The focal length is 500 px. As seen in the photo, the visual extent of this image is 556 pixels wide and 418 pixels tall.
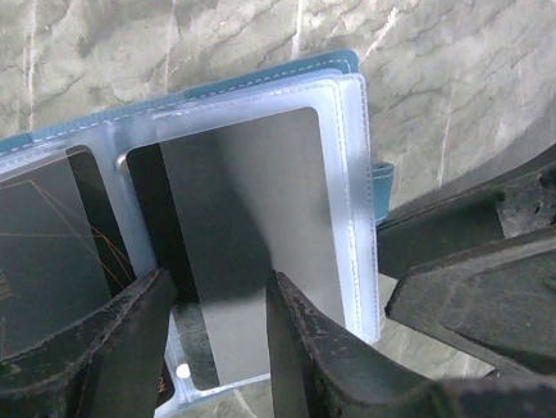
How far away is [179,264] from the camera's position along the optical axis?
14.4 cm

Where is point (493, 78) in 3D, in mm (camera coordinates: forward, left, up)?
(210, -86, 52)

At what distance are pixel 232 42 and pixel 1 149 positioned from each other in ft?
0.228

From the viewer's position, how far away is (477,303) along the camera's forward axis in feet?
0.400

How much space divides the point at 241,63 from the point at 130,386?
0.095 metres

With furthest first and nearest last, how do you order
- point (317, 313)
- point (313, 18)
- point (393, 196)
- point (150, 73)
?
point (393, 196) → point (313, 18) → point (150, 73) → point (317, 313)

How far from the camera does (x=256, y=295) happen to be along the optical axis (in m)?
0.156

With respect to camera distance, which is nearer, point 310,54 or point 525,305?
point 525,305

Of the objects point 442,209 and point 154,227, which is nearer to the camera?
point 154,227

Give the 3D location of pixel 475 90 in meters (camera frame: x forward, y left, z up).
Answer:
(0.206, -0.078, 0.047)

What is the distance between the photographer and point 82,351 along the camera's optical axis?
8.1 cm

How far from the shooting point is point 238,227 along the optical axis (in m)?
0.146

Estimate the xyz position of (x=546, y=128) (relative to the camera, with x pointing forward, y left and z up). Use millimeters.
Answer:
(239, -122, 36)

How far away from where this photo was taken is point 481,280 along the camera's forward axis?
0.121 meters

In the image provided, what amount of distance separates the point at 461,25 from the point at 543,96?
0.065 m

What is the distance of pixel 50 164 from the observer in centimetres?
11.8

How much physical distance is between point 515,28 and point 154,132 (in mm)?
158

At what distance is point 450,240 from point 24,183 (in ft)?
0.446

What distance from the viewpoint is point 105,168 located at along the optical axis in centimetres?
12.6

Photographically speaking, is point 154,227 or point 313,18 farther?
point 313,18

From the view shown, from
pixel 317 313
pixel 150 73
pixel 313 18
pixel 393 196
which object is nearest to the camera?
pixel 317 313

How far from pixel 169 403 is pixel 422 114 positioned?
0.448 feet

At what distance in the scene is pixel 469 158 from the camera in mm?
216
